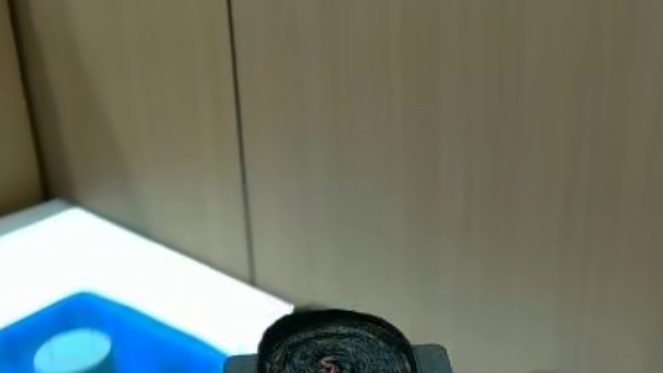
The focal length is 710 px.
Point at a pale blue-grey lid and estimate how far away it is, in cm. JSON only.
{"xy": [75, 364], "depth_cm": 44.4}
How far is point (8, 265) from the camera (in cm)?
76.7
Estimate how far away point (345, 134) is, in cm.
56.3
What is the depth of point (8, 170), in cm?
90.7
